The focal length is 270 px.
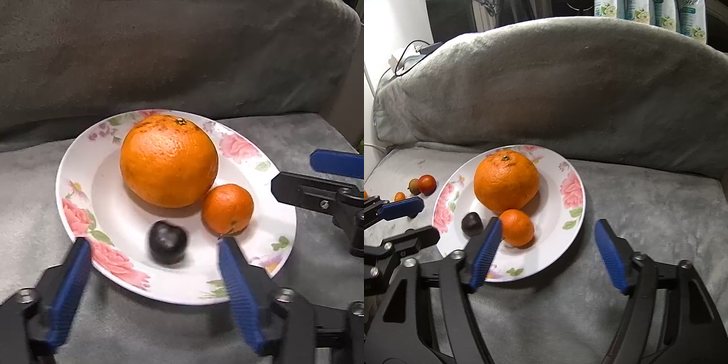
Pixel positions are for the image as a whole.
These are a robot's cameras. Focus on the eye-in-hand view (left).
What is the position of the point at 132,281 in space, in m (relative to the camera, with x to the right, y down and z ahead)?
(-0.026, 0.054, 0.138)

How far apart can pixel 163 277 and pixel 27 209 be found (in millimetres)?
112

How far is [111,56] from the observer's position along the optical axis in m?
0.197

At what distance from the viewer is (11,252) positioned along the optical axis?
0.153 meters

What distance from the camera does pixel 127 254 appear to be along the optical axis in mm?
161

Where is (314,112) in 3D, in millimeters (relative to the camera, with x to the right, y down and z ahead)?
(222, -113, 405)

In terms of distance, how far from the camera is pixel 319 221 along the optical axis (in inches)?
9.57

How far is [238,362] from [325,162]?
0.160 metres

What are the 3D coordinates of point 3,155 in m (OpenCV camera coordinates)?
(-0.158, -0.023, 0.205)

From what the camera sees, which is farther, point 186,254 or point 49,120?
point 49,120

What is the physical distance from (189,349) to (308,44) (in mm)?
355

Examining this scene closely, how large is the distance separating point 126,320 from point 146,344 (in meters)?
0.019

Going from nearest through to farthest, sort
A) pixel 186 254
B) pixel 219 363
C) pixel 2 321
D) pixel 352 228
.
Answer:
1. pixel 2 321
2. pixel 352 228
3. pixel 219 363
4. pixel 186 254

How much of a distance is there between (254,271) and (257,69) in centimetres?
26.3

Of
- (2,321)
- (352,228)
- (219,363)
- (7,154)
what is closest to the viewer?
(2,321)

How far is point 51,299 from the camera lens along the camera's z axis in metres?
0.073

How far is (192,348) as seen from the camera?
0.471 ft

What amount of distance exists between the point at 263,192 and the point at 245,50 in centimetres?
15.6

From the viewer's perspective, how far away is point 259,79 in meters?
0.305

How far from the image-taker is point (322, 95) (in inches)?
15.02

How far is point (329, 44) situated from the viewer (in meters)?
0.309

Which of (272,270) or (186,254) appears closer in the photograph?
(272,270)

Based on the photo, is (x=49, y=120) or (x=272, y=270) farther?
(x=49, y=120)
